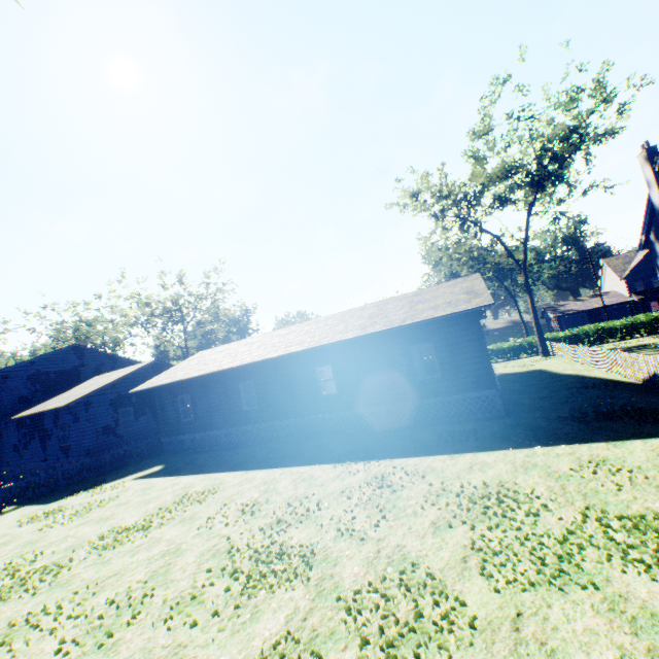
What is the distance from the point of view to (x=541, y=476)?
7.58 m

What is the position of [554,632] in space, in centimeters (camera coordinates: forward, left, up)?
(377, -257, -347)

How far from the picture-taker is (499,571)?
15.9 feet

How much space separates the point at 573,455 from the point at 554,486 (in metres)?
1.89

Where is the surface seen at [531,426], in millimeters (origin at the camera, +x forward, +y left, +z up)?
(11258, -6913, -3325)

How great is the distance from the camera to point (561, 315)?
55.1 meters

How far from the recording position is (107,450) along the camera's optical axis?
20.2 meters

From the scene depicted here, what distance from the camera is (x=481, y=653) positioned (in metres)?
3.71

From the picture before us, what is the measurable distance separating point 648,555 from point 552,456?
4.16 metres

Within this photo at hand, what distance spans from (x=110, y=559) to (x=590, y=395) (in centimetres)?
1730

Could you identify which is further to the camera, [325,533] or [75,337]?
[75,337]

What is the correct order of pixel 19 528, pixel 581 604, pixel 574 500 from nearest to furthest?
1. pixel 581 604
2. pixel 574 500
3. pixel 19 528

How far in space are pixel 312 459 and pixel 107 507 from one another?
26.2ft

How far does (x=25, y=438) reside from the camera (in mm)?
25781

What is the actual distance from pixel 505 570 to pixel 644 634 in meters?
1.56

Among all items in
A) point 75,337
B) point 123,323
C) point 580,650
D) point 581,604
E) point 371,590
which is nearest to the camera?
point 580,650

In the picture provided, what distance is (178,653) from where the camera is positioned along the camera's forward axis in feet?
15.3

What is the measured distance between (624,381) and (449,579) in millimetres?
15155

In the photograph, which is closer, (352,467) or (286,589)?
(286,589)

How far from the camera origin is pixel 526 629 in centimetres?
388

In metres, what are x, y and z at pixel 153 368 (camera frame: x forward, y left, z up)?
(25.98, 13.84, -3.05)

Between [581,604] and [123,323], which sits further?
[123,323]

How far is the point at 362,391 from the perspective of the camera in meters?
16.0
